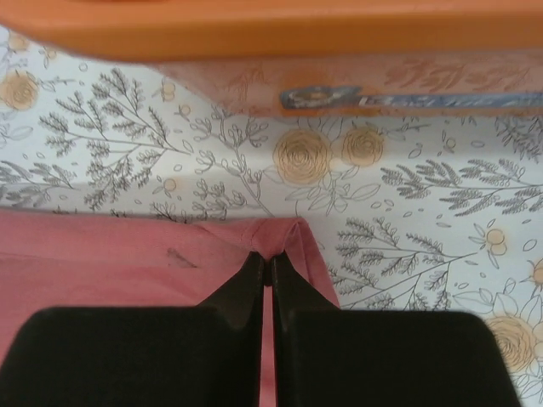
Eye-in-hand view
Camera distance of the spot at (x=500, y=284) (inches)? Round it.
8 inches
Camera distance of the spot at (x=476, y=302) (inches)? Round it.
9 inches
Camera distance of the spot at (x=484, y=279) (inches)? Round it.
9 inches
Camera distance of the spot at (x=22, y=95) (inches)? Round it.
10 inches
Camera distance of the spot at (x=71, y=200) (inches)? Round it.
10 inches
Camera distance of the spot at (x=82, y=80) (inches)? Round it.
10 inches
